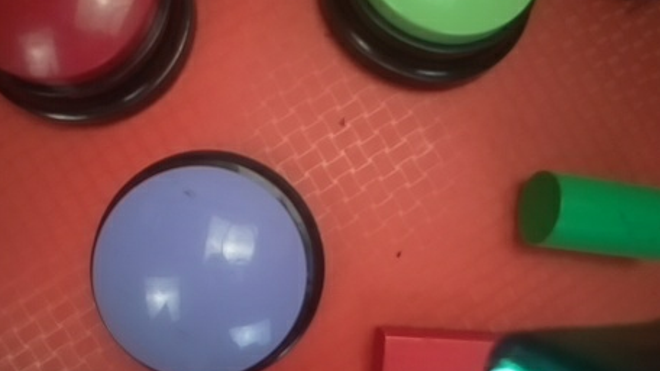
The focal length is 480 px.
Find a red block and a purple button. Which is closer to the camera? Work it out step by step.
Red block: pixel (427, 368), depth ≈ 18.0 cm
Purple button: pixel (209, 255), depth ≈ 15.0 cm
Comparison: 15.0 < 18.0
Closer: purple button
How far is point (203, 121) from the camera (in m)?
0.18
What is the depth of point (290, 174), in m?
0.19
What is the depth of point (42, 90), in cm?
15.9
